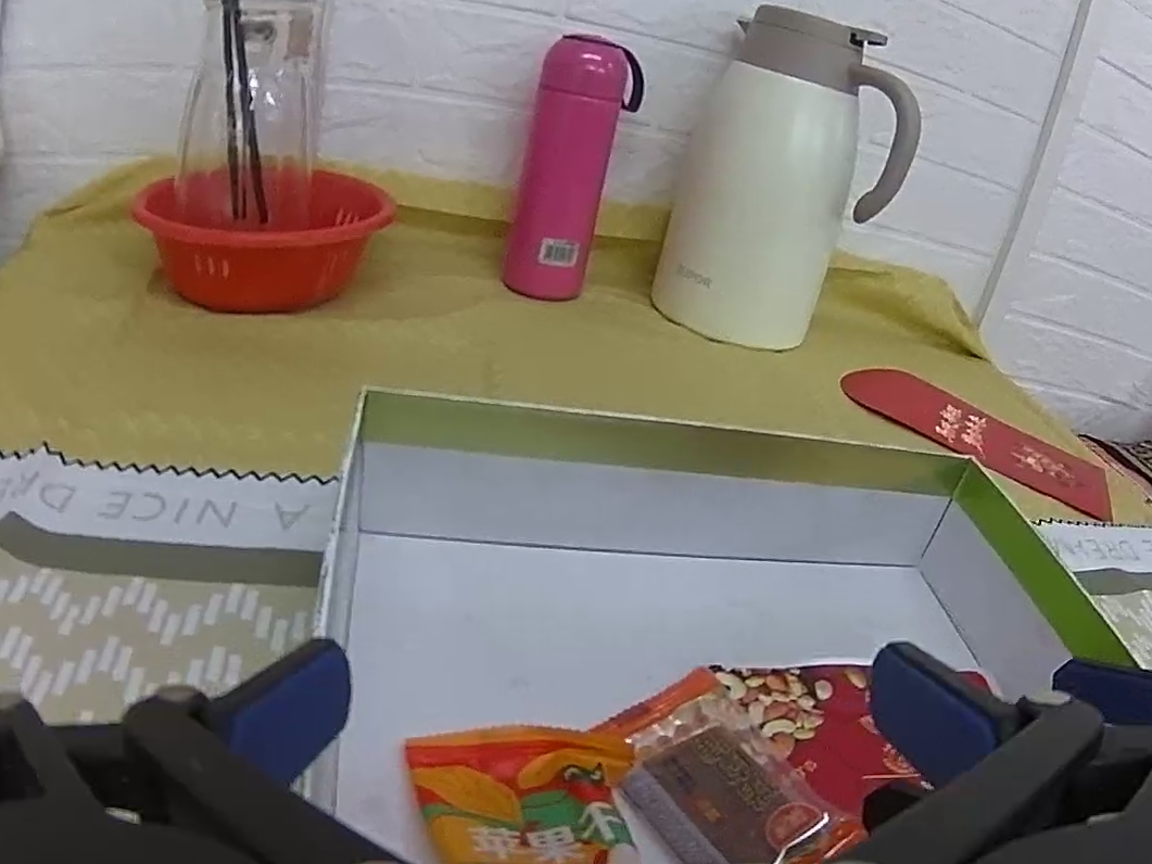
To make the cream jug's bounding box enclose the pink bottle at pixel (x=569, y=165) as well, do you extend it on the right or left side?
left
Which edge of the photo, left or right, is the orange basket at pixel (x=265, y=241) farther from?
right
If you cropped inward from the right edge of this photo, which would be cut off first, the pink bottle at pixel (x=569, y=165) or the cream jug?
the cream jug
